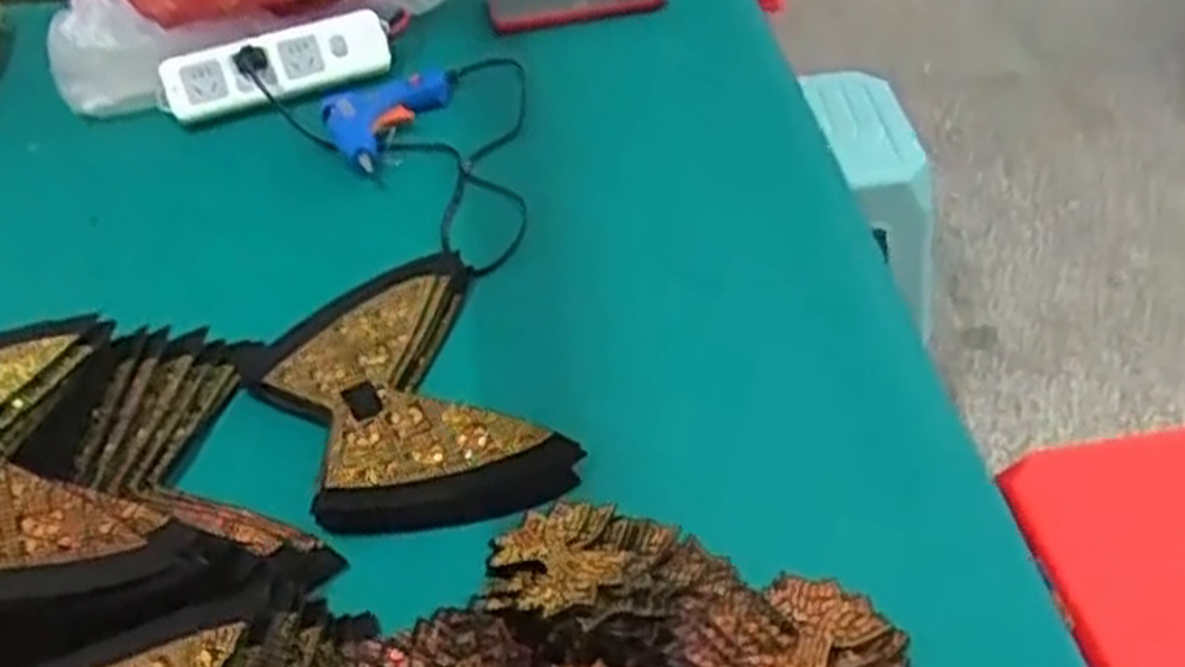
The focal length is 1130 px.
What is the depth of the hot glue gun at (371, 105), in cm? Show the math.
Endpoints: (349, 162), (446, 71)
True size ≈ 11.1 cm
Apparent size = √((446 − 349)² + (162 − 71)²) = 133 px
Distance from the camera = focal length × true size / apparent size = 1130 × 11.1 / 133 = 94.3 cm
